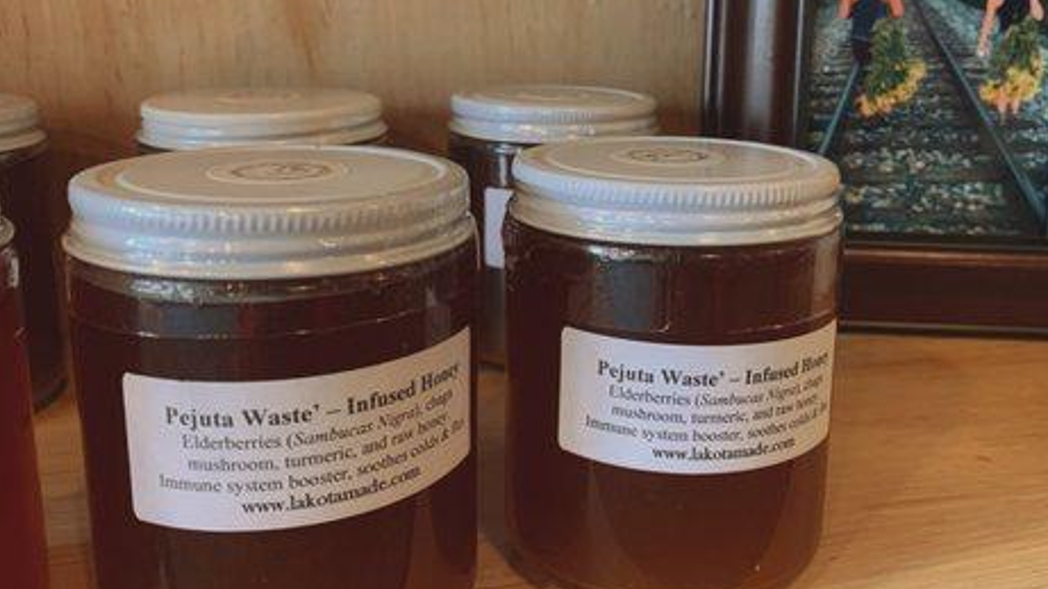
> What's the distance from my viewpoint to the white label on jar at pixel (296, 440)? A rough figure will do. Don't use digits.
fifteen inches
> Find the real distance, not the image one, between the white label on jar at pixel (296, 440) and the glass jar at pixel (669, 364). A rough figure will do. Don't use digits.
three inches
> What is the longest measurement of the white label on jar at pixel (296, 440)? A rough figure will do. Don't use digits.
three inches
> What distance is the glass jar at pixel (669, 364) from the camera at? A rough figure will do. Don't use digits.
sixteen inches
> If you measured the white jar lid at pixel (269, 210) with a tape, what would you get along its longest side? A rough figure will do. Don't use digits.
three inches
